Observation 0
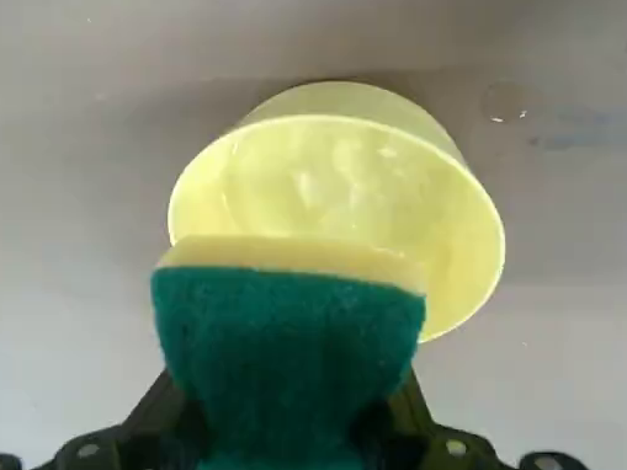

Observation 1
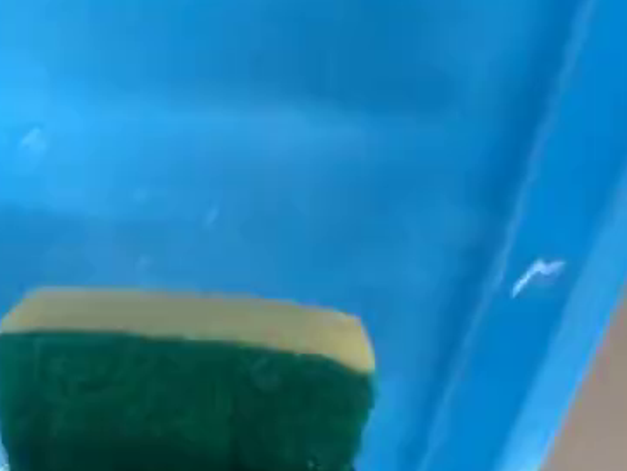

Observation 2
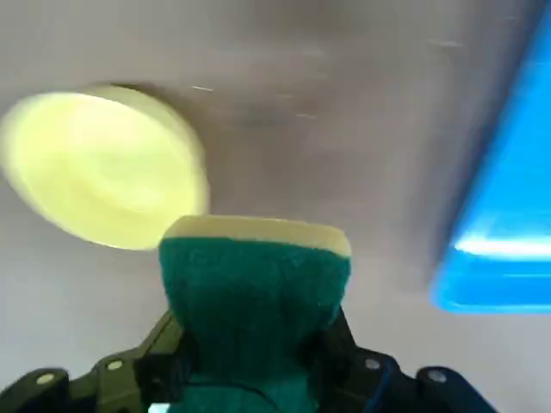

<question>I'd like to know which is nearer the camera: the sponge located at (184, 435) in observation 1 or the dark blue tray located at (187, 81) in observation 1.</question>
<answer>The sponge.</answer>
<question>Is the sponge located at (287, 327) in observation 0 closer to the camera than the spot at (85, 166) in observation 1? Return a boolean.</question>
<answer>True</answer>
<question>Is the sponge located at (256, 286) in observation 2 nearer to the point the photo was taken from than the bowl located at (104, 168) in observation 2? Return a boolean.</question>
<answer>True</answer>
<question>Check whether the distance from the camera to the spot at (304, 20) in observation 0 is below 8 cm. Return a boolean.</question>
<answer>False</answer>
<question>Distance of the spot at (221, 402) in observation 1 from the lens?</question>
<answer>10.4 cm.</answer>
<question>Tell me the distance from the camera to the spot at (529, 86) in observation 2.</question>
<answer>20.5 cm.</answer>
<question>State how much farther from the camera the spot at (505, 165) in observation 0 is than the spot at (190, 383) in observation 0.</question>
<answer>7.1 cm.</answer>
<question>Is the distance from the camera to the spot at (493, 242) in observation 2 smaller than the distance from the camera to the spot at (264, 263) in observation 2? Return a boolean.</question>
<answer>False</answer>
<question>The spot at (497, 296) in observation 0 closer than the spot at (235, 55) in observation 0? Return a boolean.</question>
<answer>False</answer>
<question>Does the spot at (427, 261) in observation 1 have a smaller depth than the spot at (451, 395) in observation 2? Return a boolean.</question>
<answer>False</answer>
